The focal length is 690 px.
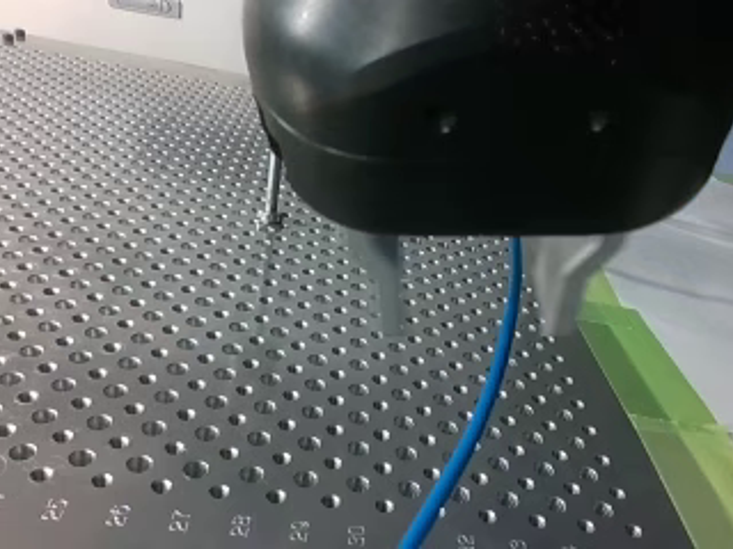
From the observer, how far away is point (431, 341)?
1.197ft

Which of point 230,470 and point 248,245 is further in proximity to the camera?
point 248,245

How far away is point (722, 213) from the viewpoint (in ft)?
2.437

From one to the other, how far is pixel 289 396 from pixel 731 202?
67.6 centimetres

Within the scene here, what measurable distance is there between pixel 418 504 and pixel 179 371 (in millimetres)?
123

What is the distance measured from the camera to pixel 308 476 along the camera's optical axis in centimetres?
26.7

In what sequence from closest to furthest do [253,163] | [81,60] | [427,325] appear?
[427,325] < [253,163] < [81,60]

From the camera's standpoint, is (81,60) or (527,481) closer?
(527,481)

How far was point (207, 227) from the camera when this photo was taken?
17.50 inches

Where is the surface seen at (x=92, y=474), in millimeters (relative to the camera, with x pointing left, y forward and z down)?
(95, 250, 70)

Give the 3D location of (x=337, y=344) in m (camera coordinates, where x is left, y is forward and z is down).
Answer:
(0.014, 0.349, 0.035)

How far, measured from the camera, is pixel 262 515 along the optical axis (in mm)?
245

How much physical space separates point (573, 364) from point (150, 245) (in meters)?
0.247

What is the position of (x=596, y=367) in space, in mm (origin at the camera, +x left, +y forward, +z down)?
(-126, 371, 51)

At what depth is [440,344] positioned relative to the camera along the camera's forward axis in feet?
1.196

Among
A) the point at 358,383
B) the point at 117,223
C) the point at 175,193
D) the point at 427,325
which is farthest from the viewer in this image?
the point at 175,193

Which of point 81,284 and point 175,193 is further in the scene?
point 175,193

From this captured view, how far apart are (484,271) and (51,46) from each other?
565 millimetres

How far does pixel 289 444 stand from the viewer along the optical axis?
27.8 centimetres

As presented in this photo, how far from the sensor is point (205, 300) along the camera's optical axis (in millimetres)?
368

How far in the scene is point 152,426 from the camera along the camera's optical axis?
280mm

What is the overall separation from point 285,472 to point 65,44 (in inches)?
26.72

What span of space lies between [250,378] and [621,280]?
0.979ft
